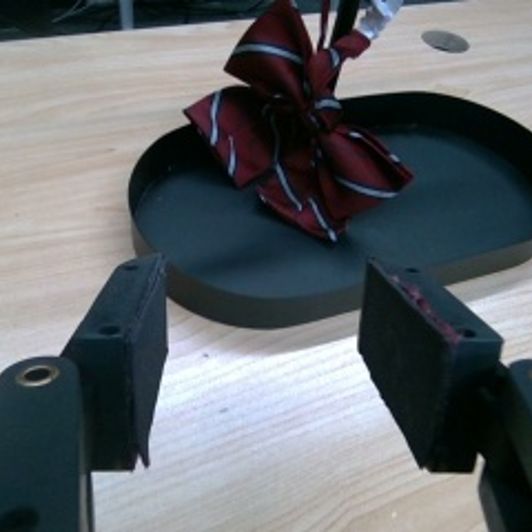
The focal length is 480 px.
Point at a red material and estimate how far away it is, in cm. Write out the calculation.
Pixel: (322, 169)
Endpoints: (236, 46), (386, 197)
Size in the image = √((386 − 236)² + (197 − 46)²) = 213 px
Physical size ≈ 12.7 cm
Depth = focal length × physical size ÷ size in the image = 480 × 12.7 ÷ 213 = 28.6 cm
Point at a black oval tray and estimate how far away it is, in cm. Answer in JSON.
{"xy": [256, 275], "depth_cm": 27.9}
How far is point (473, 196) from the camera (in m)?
0.34
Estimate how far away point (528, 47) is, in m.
0.51
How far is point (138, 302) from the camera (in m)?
0.08
